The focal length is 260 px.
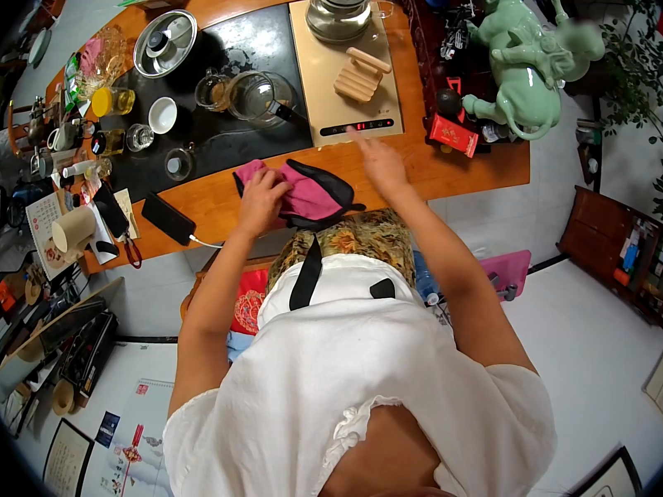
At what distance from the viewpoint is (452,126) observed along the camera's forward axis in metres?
0.417

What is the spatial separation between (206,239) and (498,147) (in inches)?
31.03

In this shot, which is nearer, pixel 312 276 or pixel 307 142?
pixel 312 276

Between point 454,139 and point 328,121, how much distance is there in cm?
26.2

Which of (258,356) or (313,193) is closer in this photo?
(258,356)

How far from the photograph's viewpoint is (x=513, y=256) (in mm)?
1227

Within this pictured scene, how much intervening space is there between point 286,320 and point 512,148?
0.662 metres

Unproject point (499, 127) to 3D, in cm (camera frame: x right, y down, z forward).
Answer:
(33.5, -24.0, 38.4)

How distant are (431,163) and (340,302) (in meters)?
0.400

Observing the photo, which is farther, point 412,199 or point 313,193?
point 313,193

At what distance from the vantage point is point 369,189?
0.560m

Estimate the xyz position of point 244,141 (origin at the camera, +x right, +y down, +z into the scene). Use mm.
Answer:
(-199, -236, 510)

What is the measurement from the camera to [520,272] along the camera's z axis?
1.259 meters

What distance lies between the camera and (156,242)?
0.589 m

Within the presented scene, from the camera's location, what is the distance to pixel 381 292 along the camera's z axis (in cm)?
36.5

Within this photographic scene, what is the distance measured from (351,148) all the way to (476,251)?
4.018ft

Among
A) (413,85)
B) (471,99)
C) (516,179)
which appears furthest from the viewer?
(516,179)

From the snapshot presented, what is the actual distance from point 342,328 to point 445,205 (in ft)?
4.326

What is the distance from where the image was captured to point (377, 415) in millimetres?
204

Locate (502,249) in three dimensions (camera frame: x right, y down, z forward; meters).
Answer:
(1.125, 0.020, 1.405)

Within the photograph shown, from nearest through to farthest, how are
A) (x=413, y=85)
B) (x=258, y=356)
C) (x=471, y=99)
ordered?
(x=258, y=356) < (x=471, y=99) < (x=413, y=85)

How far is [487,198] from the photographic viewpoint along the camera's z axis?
52.83 inches

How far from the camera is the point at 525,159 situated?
521mm
